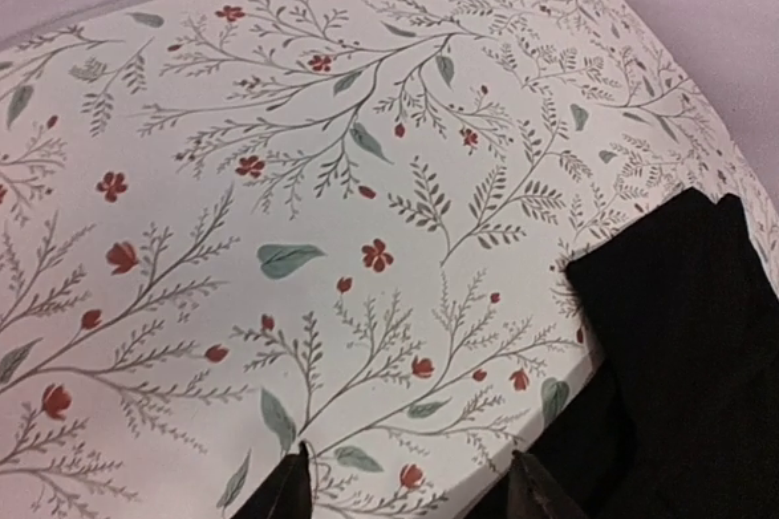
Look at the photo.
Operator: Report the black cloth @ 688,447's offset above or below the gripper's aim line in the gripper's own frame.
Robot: The gripper should go 13.6 cm down.
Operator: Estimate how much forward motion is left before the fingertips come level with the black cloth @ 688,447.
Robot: About 9.7 cm.
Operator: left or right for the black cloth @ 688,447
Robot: Right, as far as I can tell.
